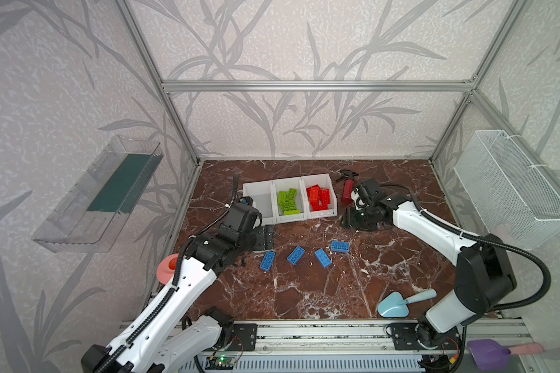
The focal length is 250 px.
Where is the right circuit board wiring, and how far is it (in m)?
(437, 367), 0.733 m
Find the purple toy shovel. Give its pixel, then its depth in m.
(488, 355), 0.714 m
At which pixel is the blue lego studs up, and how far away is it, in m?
(324, 259), 0.893 m
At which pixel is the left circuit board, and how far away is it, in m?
(210, 361), 0.709 m
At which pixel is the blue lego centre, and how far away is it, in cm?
(295, 256), 89.6 cm
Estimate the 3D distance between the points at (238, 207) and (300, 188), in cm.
48.2
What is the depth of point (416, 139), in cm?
119.9
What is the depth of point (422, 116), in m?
1.099
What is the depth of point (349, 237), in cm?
96.4
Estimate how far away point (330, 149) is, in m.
1.234
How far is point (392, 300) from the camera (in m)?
0.813
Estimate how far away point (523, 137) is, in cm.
77.8
